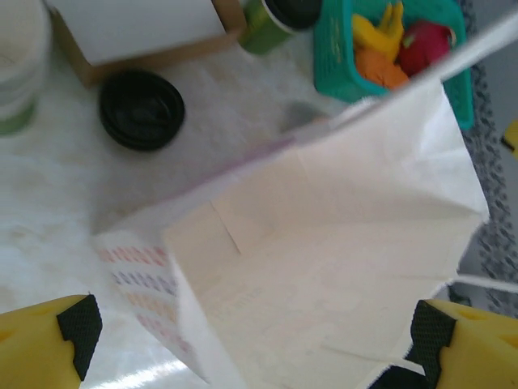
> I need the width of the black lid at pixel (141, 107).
~8.8 centimetres
